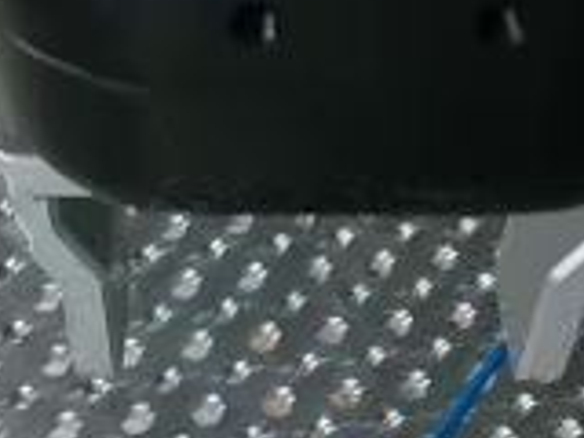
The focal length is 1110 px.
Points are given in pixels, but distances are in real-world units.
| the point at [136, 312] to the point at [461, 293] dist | 10 centimeters |
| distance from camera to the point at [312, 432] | 30 centimeters |
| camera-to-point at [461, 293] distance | 34 centimeters |
